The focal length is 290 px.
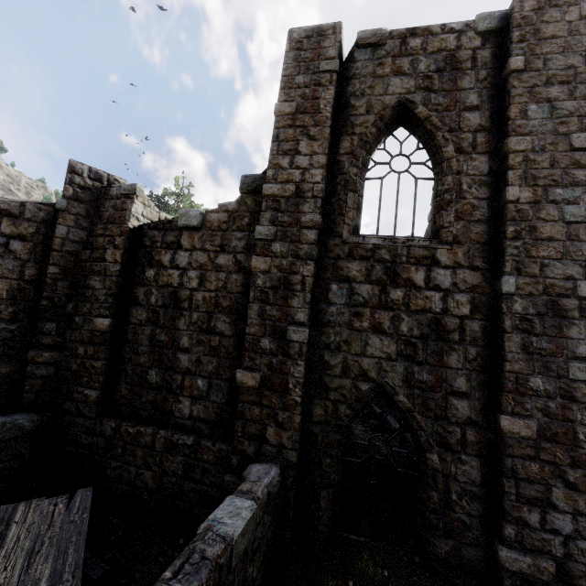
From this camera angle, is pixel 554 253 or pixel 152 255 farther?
pixel 152 255

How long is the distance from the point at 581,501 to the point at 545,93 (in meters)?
6.96

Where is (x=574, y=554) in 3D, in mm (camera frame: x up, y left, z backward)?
(-3917, -4219, -4391)

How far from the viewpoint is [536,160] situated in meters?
5.31

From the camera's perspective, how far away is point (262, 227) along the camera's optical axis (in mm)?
6230

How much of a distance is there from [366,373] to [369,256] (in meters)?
2.32

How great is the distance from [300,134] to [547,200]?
4.87 metres

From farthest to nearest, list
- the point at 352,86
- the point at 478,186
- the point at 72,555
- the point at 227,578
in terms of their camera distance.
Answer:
the point at 352,86 > the point at 478,186 > the point at 72,555 > the point at 227,578

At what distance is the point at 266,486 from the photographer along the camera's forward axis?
4.58m

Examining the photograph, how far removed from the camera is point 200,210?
7.02 metres

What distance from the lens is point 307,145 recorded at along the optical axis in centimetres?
636

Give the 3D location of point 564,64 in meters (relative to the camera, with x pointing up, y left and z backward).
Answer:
(4.25, -5.05, -5.45)

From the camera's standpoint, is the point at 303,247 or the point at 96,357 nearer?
the point at 303,247

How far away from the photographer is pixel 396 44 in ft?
21.8

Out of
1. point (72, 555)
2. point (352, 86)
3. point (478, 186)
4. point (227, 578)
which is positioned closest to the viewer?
point (227, 578)

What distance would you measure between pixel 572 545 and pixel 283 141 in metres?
8.68

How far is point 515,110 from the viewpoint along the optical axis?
18.1 feet

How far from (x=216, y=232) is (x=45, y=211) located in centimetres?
428

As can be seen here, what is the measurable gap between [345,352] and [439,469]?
2550 mm

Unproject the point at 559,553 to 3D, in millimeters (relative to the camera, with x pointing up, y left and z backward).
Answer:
(-3938, -4035, -4430)

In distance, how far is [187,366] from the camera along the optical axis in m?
6.59

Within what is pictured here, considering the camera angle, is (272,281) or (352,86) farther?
(352,86)

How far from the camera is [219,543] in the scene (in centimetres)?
326
